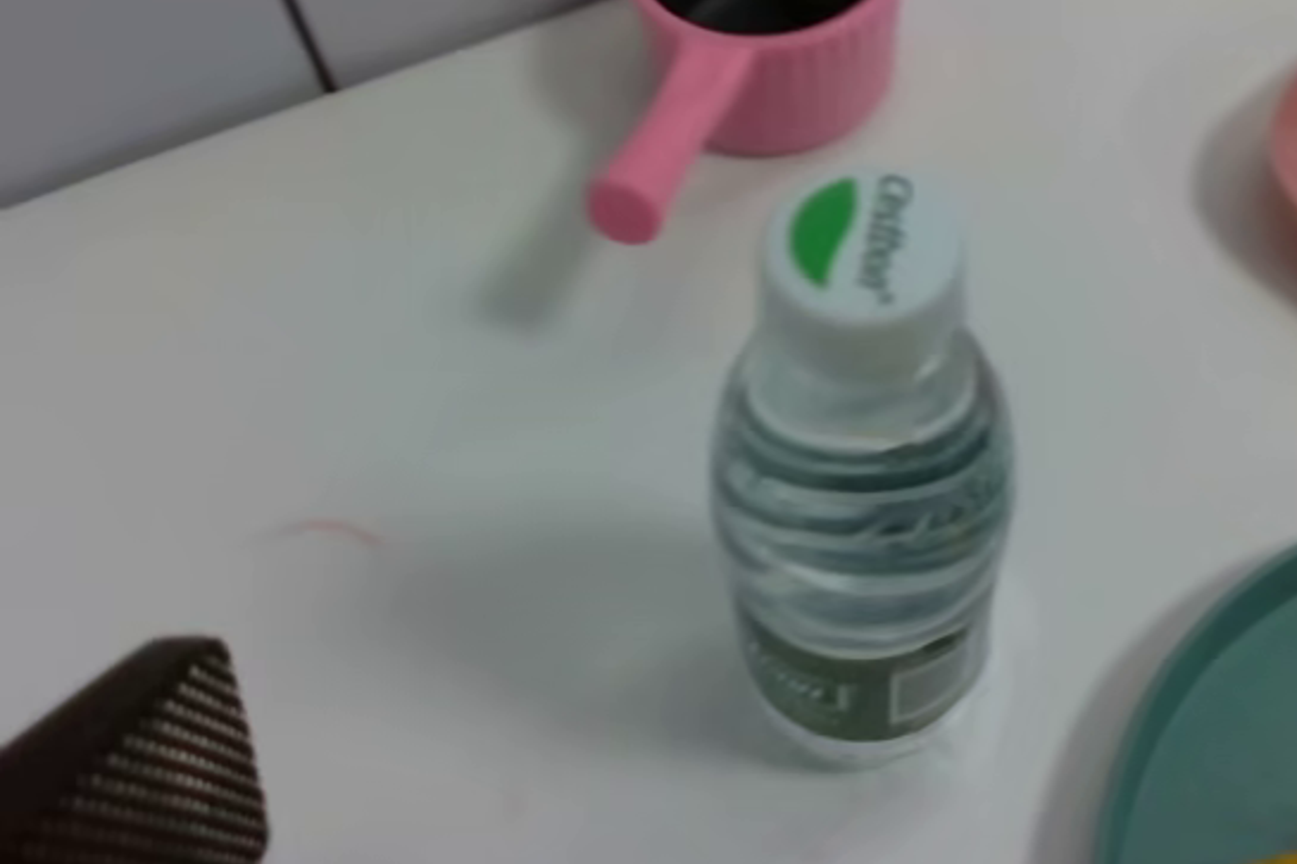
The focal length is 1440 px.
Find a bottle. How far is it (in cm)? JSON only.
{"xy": [865, 424], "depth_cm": 27.1}
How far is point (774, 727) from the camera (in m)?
0.373
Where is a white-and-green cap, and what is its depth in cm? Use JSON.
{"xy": [865, 246], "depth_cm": 26.0}
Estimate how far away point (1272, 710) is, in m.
0.356
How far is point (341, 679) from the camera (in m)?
0.394
